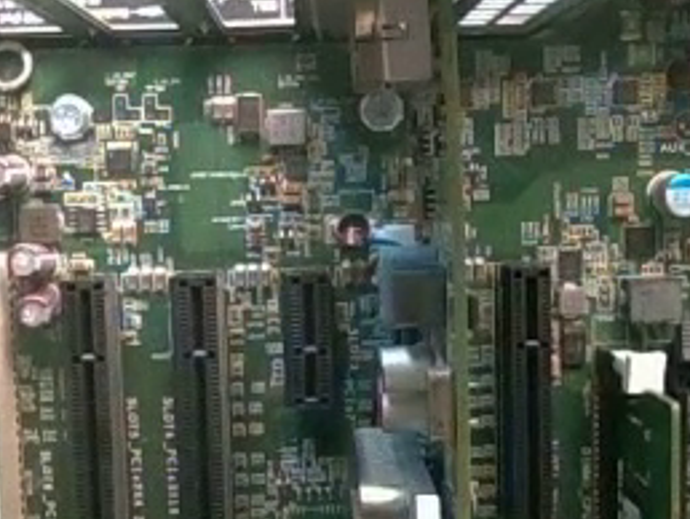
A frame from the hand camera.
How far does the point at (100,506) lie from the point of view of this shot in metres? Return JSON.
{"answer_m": 0.203}
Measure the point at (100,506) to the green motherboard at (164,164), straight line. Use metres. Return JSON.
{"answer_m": 0.067}
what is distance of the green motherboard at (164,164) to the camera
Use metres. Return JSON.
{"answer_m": 0.199}
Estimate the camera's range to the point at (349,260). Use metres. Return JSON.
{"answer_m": 0.201}
